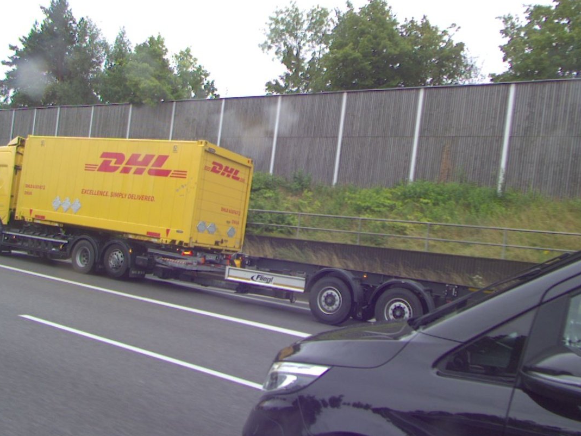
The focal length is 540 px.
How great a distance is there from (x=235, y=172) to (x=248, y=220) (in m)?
1.45

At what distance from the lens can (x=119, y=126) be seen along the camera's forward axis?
36.7 m

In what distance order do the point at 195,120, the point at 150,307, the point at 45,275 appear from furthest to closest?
the point at 195,120 → the point at 45,275 → the point at 150,307

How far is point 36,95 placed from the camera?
42.1 metres

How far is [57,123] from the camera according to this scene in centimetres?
4049

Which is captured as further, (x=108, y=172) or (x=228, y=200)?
(x=108, y=172)

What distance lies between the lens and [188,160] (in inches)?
564

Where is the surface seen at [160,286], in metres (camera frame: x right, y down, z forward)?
(-3.76, 1.90, 15.25)

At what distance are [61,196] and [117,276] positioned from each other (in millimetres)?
3205

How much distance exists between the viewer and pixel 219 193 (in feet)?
45.0

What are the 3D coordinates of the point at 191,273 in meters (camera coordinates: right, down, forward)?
(-2.71, 1.45, 14.43)

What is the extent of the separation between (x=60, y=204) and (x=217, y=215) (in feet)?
19.8

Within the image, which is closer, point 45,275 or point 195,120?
point 45,275

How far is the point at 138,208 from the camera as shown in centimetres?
1493

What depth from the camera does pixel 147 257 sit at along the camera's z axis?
1483cm

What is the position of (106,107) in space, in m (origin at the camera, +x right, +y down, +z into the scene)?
(-12.99, -7.42, 37.62)

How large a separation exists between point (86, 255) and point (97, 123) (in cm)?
2426

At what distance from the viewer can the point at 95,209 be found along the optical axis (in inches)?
617

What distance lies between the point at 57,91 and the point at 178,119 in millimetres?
13593

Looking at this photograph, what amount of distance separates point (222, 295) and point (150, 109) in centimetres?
2326

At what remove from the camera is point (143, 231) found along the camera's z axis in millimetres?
14772

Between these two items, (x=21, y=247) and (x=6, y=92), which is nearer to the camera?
(x=21, y=247)

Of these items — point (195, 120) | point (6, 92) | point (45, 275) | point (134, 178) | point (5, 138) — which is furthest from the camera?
point (6, 92)
